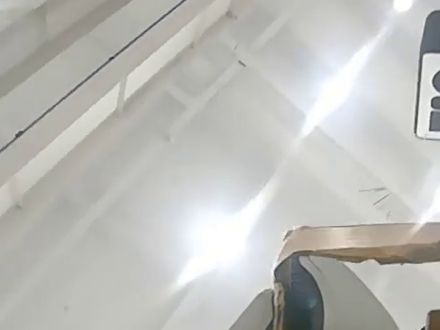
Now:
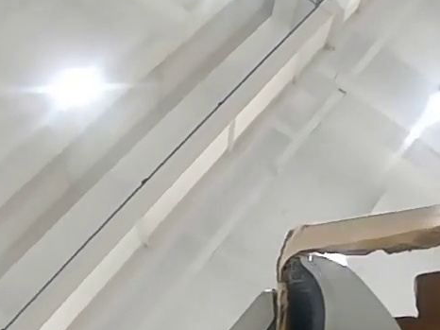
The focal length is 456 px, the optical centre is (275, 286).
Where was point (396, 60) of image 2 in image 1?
[292, 42]
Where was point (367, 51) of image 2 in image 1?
[266, 28]
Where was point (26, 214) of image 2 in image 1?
out of view
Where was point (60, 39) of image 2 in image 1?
out of view
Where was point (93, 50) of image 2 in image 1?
out of view
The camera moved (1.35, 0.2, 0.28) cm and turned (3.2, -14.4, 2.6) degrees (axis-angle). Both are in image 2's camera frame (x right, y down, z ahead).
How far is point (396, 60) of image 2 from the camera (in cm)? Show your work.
In image 1: (292, 42)
Lens distortion: small
With the camera's turn undone = (292, 42) rotated by (-3.2, 14.4, -2.6) degrees = (397, 62)
Disparity in y = 62 - 60 = 2 px, too small to triangulate
Depth by eye ≈ 469.0 cm
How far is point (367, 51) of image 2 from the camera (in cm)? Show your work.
In image 1: (266, 28)
Lens distortion: small
With the camera's turn undone = (266, 28) rotated by (-3.2, 14.4, -2.6) degrees = (370, 53)
Disparity in x = 370 - 367 = 3 px, too small to triangulate
Depth by eye ≈ 473.9 cm
